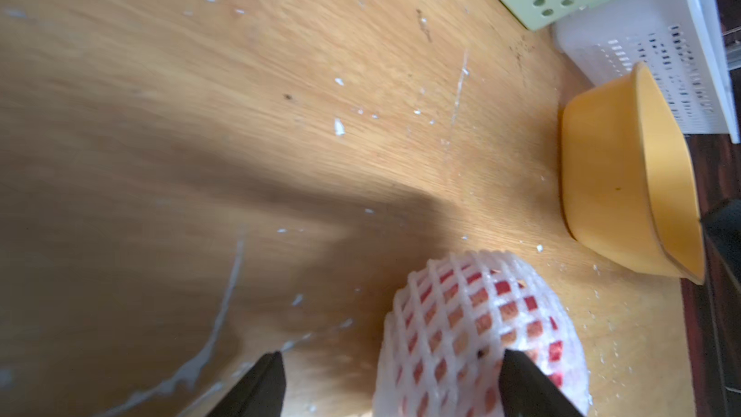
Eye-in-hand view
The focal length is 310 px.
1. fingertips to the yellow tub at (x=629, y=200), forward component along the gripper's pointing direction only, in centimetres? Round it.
14cm
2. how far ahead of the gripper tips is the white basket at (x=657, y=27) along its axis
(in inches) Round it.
8in
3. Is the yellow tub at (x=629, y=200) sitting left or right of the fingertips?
right
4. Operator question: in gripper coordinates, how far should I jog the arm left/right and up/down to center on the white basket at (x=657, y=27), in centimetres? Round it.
21cm right / 9cm up
